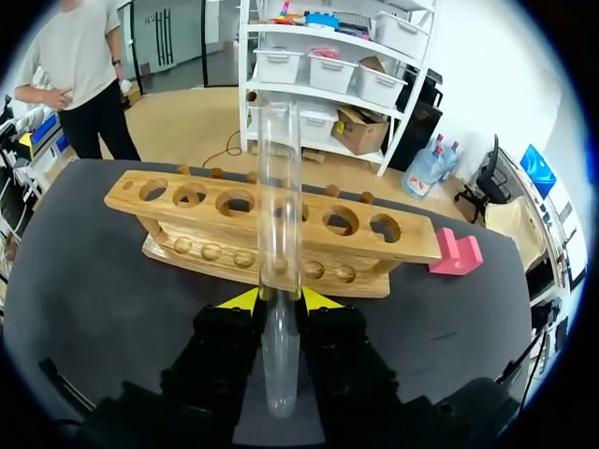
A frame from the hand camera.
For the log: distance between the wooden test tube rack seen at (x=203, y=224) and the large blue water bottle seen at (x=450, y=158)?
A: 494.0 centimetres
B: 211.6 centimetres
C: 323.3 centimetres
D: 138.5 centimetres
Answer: B
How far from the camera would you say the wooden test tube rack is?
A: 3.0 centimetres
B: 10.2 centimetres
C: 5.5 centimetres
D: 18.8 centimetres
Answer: B
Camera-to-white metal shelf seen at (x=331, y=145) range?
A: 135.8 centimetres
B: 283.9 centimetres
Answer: A
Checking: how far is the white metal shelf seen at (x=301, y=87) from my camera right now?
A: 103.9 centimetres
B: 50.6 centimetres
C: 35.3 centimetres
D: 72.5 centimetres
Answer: A
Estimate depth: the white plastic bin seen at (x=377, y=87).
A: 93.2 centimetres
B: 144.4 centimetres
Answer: A
